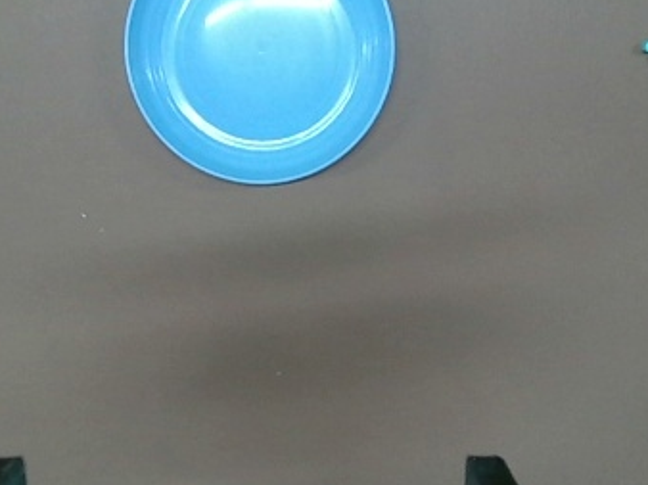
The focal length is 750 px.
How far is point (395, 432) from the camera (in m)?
0.610
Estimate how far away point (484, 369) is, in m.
0.602
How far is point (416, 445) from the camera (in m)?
0.612
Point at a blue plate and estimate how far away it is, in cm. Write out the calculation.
Location: (261, 39)
Edges: (127, 46), (393, 46)
Apparent size = 393 - 127 = 266 px
Real size: about 19.5 cm
Depth = focal length * real size / apparent size = 750 * 19.5 / 266 = 55.0 cm
